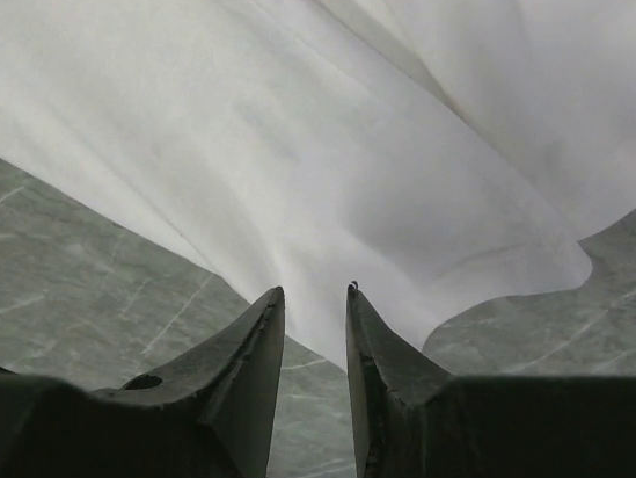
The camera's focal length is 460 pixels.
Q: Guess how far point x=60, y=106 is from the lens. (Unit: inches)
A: Its depth is about 6.5 in.
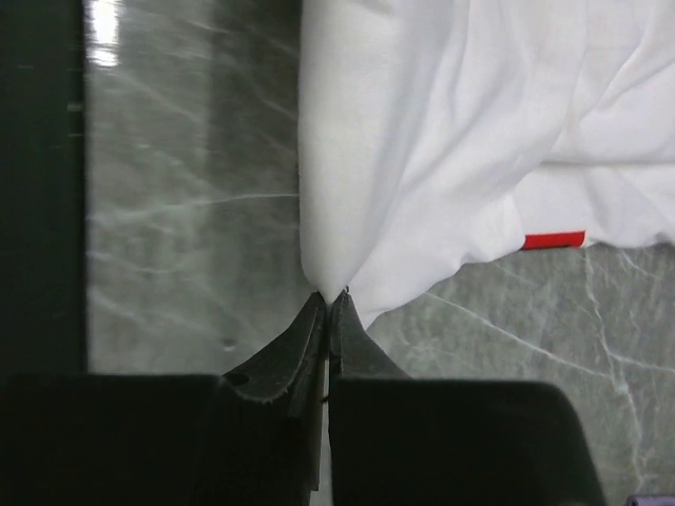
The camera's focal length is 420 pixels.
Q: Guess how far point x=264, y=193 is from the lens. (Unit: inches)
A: Its depth is about 9.1 in.
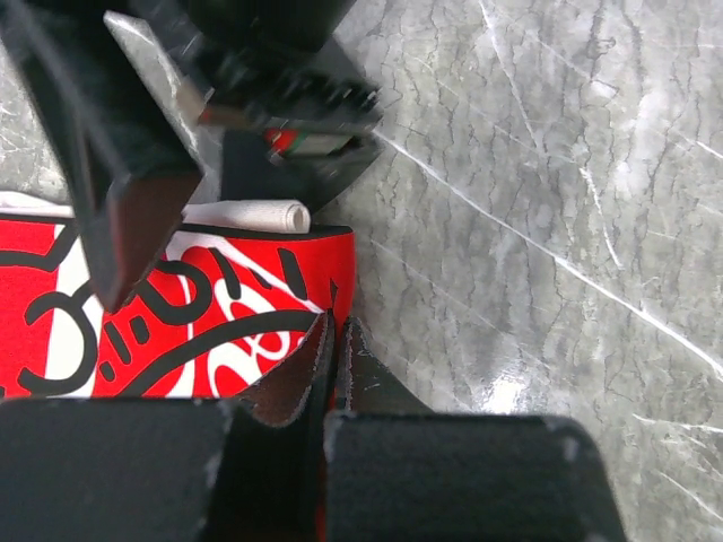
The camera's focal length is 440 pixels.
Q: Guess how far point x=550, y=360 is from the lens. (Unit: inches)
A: Its depth is about 7.6 in.
